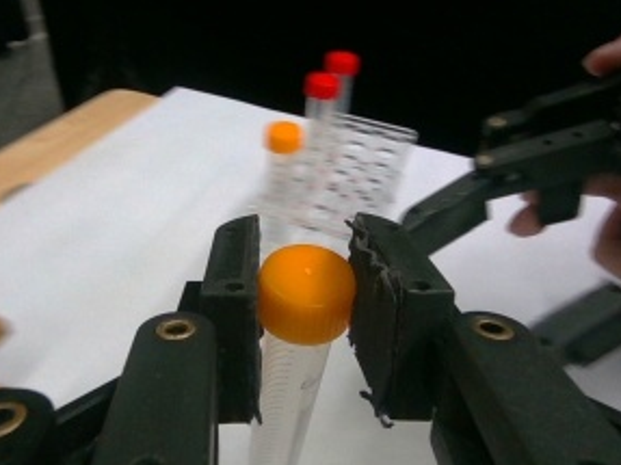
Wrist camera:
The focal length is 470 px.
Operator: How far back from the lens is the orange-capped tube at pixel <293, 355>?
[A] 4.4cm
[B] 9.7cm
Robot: [B]
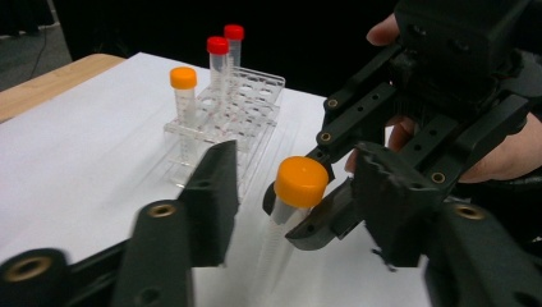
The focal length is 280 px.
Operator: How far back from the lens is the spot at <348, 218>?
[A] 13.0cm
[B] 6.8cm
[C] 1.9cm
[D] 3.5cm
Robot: [A]
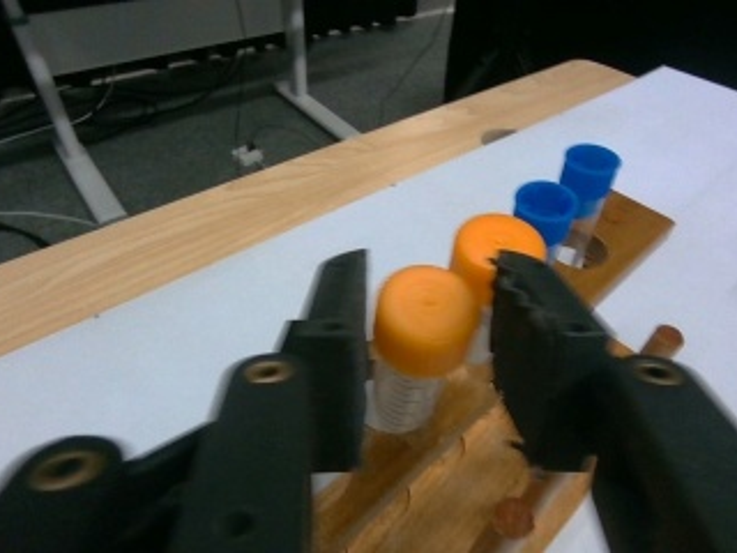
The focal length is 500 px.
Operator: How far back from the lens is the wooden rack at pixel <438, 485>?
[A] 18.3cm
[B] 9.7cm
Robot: [A]
